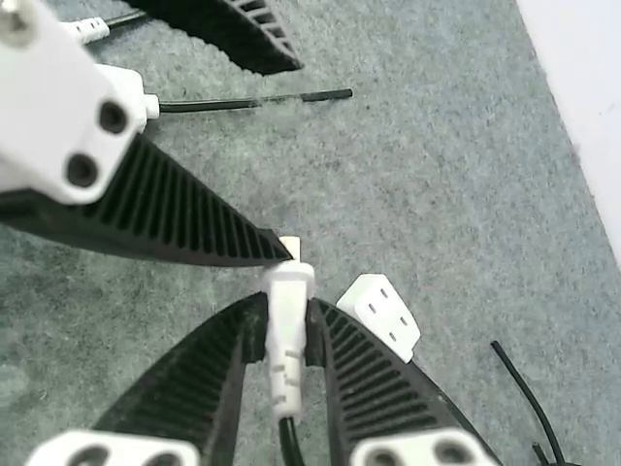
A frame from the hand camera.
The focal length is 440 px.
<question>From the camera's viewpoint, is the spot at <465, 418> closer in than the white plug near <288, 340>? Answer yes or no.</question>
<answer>no</answer>
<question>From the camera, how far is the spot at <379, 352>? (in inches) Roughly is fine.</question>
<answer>4 inches</answer>
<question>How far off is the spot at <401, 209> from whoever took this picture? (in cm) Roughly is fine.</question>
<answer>30 centimetres</answer>
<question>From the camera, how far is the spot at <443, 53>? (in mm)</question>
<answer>355 millimetres</answer>
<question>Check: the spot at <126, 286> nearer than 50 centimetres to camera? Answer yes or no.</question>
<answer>yes</answer>
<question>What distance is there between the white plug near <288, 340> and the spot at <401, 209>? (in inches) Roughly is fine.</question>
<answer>8 inches</answer>
